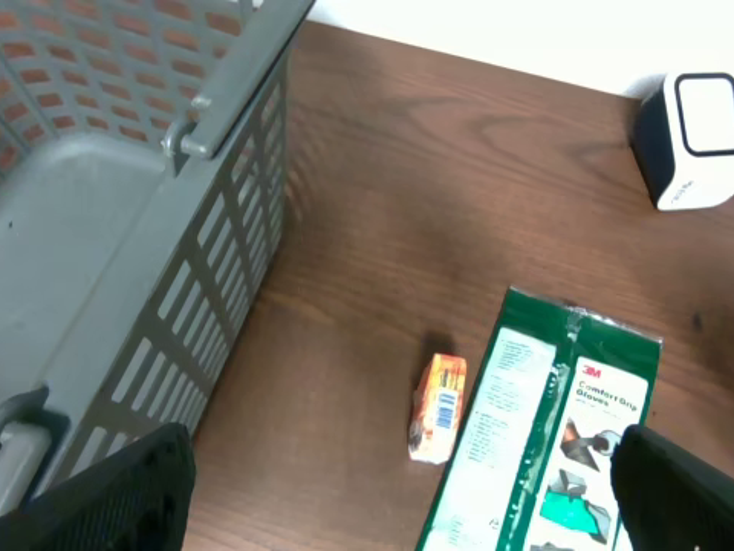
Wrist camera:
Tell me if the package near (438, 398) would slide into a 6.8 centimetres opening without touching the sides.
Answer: yep
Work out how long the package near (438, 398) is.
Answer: approximately 7.7 centimetres
